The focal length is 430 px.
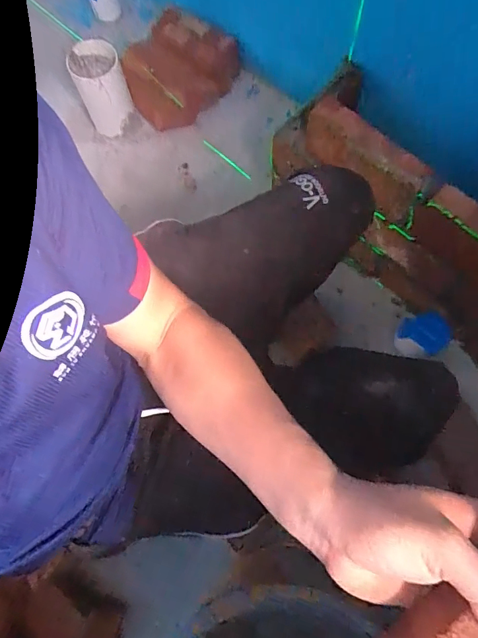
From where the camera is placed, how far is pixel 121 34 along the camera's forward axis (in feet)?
3.739

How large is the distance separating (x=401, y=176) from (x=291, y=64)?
18.47 inches

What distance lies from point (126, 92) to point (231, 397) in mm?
896

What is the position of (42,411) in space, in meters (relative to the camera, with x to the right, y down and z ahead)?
(-0.147, 0.070, 0.322)

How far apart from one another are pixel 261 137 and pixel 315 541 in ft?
3.136

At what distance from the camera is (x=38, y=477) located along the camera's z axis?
33.7cm

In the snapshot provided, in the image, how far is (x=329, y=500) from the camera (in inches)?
10.18

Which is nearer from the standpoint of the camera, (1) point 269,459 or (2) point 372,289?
(1) point 269,459

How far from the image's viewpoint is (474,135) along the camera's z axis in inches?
28.34

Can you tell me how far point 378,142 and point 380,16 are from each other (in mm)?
172

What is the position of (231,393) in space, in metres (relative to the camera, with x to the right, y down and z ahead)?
(-0.006, 0.058, 0.333)

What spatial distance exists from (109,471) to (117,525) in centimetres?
11.7

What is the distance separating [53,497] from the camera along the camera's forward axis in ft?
1.180

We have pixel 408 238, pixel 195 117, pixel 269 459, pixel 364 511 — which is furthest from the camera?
pixel 195 117

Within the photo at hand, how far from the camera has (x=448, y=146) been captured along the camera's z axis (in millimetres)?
770

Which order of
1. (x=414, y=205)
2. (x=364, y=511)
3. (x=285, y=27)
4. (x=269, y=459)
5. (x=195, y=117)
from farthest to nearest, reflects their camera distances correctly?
(x=195, y=117) → (x=285, y=27) → (x=414, y=205) → (x=269, y=459) → (x=364, y=511)

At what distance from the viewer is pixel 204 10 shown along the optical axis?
1079mm

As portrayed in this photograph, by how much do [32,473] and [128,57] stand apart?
3.231ft

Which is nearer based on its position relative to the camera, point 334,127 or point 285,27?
point 334,127

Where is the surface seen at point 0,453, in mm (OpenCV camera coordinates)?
(-165, 93, 297)

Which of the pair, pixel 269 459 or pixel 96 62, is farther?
pixel 96 62

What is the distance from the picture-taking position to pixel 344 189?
56.5cm

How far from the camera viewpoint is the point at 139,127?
1.064 meters
